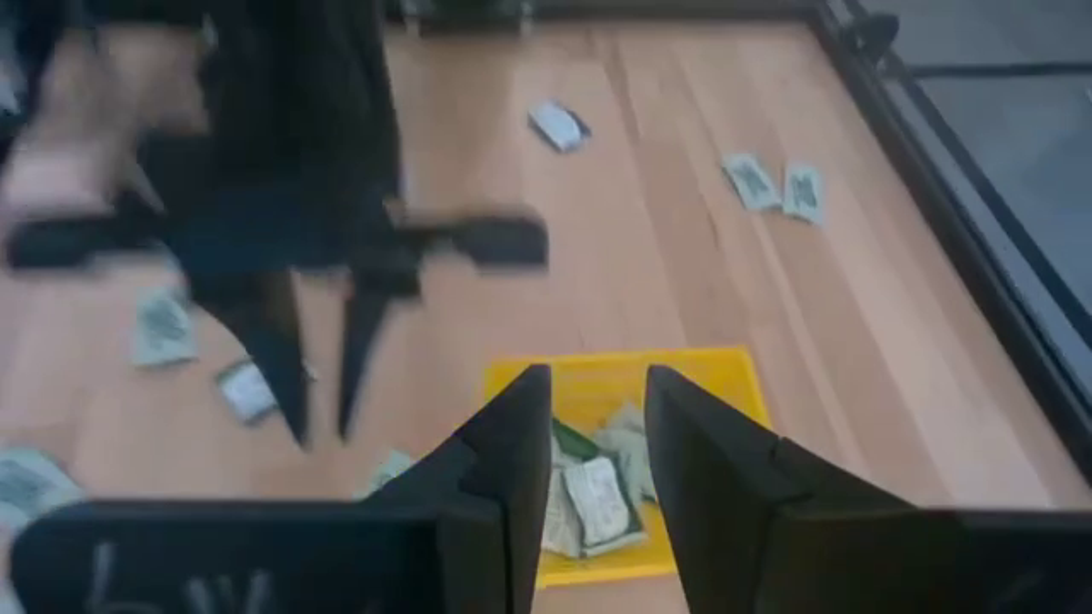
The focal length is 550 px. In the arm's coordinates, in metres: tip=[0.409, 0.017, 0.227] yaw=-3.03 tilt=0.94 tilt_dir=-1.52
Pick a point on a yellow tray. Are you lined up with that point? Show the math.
Yellow tray: pixel (598, 377)
Where the gripper would land, going straight down: (532, 569)
Gap right in the picture ≈ 0.034 m
Gap up in the picture ≈ 0.095 m
Picture right, in the arm's axes = (cos(yaw), sin(yaw)) = (cos(-3.03), sin(-3.03)) = (-0.994, -0.111)
Picture up, in the arm's axes = (-sin(yaw), cos(yaw)) = (0.111, -0.994)
Move = gap right * picture right + gap up * picture up = 0.034 * (-0.994, -0.111) + 0.095 * (0.111, -0.994) = (-0.023, -0.098) m
New position = tip + move = (0.409, 0.017) + (-0.023, -0.098) = (0.386, -0.081) m
Length of the move = sqrt((-0.023)^2 + (-0.098)^2) = 0.101 m
Lined up (within 0.02 m)? 0.101 >= 0.02, so no
